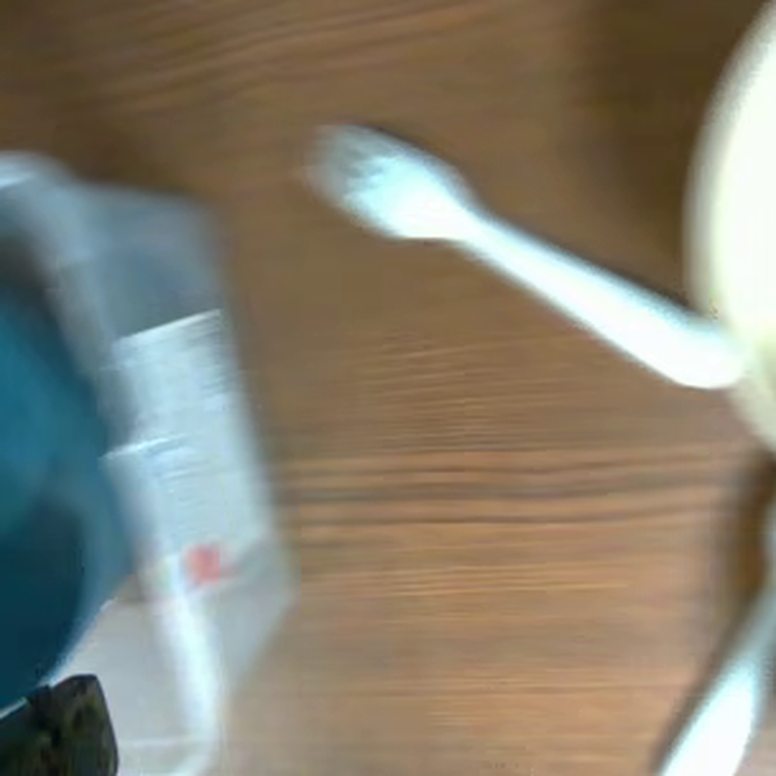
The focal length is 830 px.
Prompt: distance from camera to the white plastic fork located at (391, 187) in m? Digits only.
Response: 0.282

